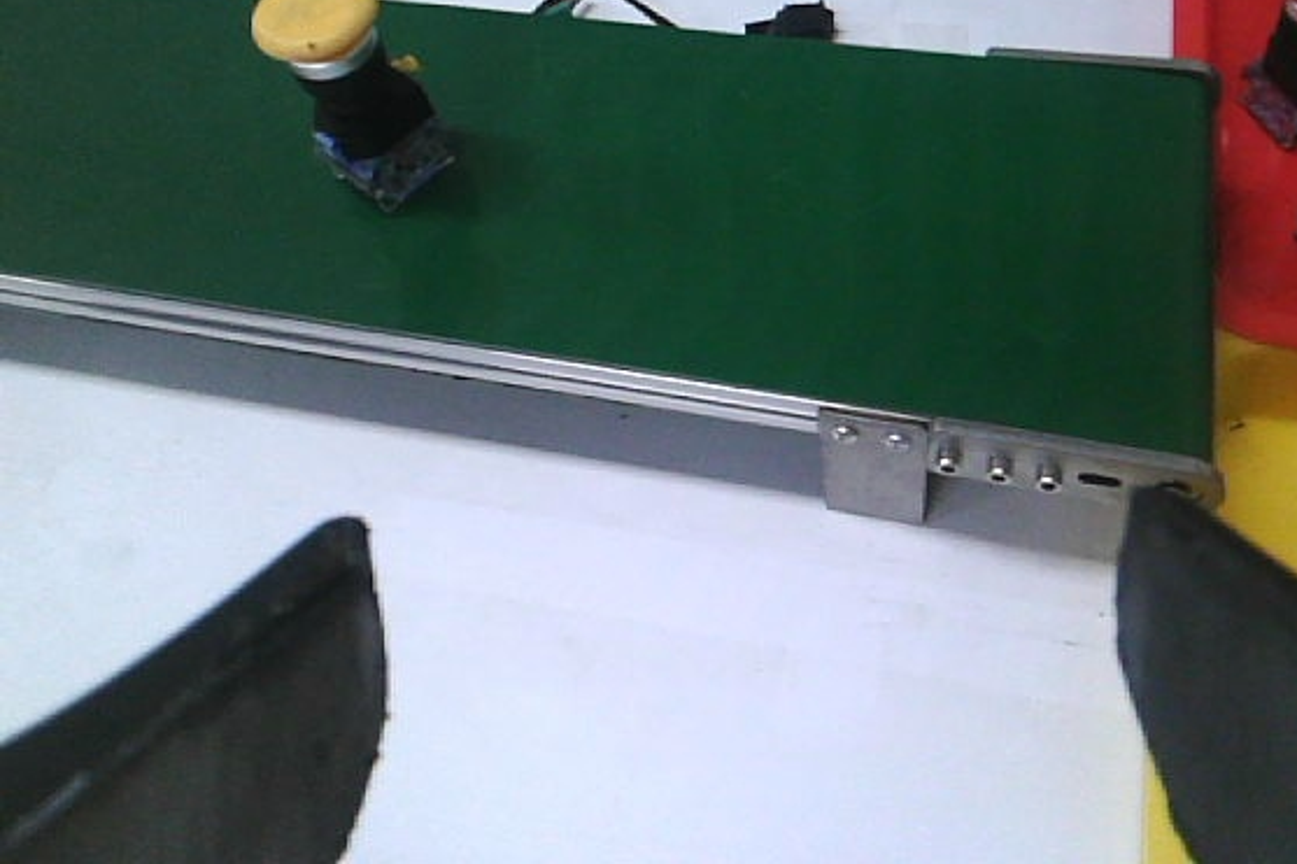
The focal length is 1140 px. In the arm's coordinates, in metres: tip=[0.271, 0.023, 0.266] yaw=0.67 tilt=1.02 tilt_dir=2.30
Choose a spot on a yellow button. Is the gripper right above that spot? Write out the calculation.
Yellow button: at (313, 19)
Spot straight below the gripper: below the picture
Gap right in the picture ≈ -0.139 m
Gap up in the picture ≈ 0.222 m
Picture right, in the arm's axes = (cos(yaw), sin(yaw)) = (cos(0.67), sin(0.67)) = (0.784, 0.621)
Picture up, in the arm's axes = (-sin(yaw), cos(yaw)) = (-0.621, 0.784)
Move = gap right × picture right + gap up × picture up = -0.139 × (0.784, 0.621) + 0.222 × (-0.621, 0.784) = (-0.247, 0.088) m
Goal = tip + move = (0.271, 0.023) + (-0.247, 0.088) = (0.024, 0.111) m
Distance to move = √((-0.247)² + 0.088²) = 0.262 m
Lined up (within 0.02 m)? 0.262 ≥ 0.02, so no
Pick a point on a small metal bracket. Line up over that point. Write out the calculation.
Small metal bracket: at (872, 450)
Spot straight below the gripper: below the picture
Gap right in the picture ≈ 0.014 m
Gap up in the picture ≈ 0.125 m
Picture right, in the arm's axes = (cos(yaw), sin(yaw)) = (cos(0.67), sin(0.67)) = (0.784, 0.621)
Picture up, in the arm's axes = (-sin(yaw), cos(yaw)) = (-0.621, 0.784)
Move = gap right × picture right + gap up × picture up = 0.014 × (0.784, 0.621) + 0.125 × (-0.621, 0.784) = (-0.067, 0.107) m
Goal = tip + move = (0.271, 0.023) + (-0.067, 0.107) = (0.204, 0.130) m
Distance to move = √((-0.067)² + 0.107²) = 0.126 m
Lined up already (within 0.02 m)? 0.126 ≥ 0.02, so no
